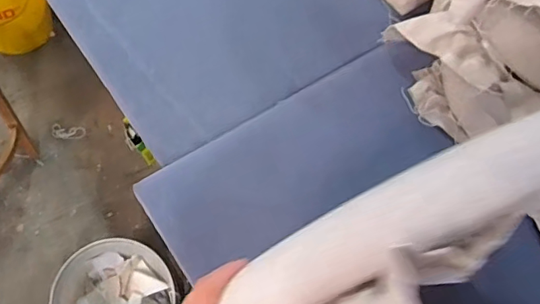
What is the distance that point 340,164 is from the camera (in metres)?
0.984

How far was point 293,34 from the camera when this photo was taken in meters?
1.056

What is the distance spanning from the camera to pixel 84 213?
158.8 centimetres

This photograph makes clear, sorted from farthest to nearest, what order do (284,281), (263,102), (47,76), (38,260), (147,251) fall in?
(47,76)
(38,260)
(147,251)
(263,102)
(284,281)

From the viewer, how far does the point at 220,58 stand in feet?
3.339

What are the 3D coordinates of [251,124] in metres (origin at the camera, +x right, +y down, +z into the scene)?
(-0.038, -0.051, 0.966)

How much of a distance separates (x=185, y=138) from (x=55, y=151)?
3.186 ft

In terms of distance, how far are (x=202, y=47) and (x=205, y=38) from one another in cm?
2.3

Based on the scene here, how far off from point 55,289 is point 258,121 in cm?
66.4

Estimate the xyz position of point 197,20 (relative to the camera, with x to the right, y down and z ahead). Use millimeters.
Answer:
(-153, -271, 1052)

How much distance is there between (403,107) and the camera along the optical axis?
98.6 centimetres

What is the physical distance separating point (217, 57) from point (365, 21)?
0.985 feet

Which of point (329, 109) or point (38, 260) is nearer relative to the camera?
point (329, 109)

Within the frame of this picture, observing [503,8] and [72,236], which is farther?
[72,236]

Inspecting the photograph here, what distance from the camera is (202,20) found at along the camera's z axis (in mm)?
1055

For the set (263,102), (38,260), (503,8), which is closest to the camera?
(503,8)

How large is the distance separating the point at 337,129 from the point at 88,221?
0.962m

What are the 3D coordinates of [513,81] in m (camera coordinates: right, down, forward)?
(0.356, -0.104, 0.840)

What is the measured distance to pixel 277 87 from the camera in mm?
994

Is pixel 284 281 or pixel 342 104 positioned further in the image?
pixel 342 104

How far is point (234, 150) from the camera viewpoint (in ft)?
3.082

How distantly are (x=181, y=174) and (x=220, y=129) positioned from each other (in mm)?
117

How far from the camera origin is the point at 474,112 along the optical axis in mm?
954
